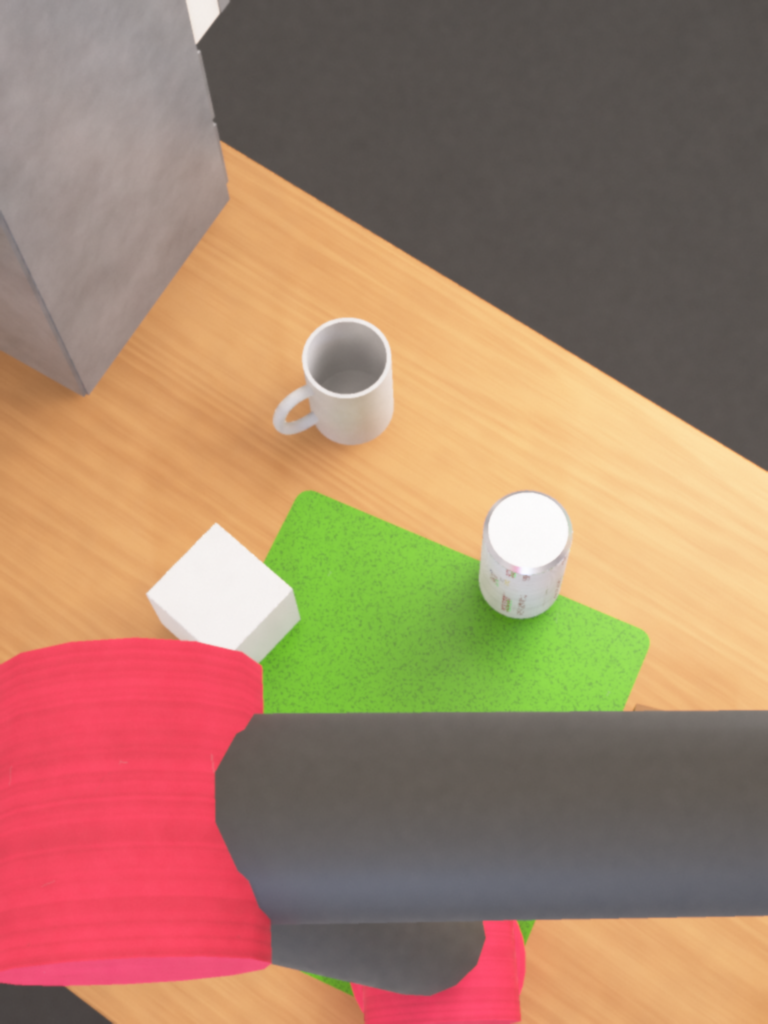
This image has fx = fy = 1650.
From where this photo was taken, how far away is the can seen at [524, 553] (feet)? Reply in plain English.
Maybe 4.0 ft.

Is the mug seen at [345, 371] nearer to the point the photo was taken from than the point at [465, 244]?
yes

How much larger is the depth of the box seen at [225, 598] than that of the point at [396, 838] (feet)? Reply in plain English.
About 2.2 ft.

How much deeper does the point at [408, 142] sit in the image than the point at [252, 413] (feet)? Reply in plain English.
Roughly 2.7 ft farther from the camera.

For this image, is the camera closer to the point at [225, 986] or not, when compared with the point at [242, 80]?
yes

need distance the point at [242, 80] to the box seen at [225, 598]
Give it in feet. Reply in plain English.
Straight line: 3.9 ft.

